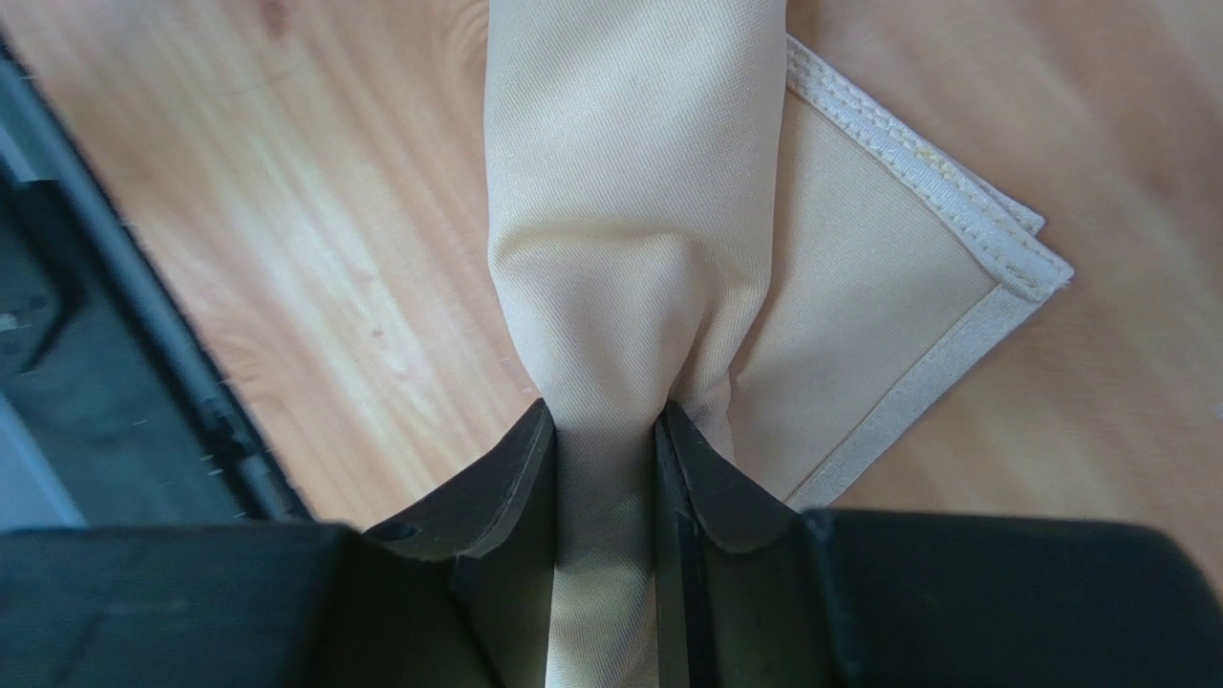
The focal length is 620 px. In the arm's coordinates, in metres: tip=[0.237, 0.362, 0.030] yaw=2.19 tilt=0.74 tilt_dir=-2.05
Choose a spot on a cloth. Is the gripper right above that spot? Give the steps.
Cloth: pixel (761, 266)
Spot straight below the gripper: (625, 393)
Gap right in the image ≈ 0.037 m
Gap up in the image ≈ 0.036 m
Image right, in the arm's axes = (cos(yaw), sin(yaw)) = (cos(2.19), sin(2.19)) = (-0.580, 0.814)
Image up, in the arm's axes = (-sin(yaw), cos(yaw)) = (-0.814, -0.580)
Move = gap right * image right + gap up * image up = 0.037 * (-0.580, 0.814) + 0.036 * (-0.814, -0.580) = (-0.051, 0.009) m
Target = tip + move = (0.237, 0.362) + (-0.051, 0.009) = (0.186, 0.371) m
Distance to move = sqrt((-0.051)^2 + 0.009^2) = 0.052 m
Lined up (within 0.02 m)? 0.052 >= 0.02, so no
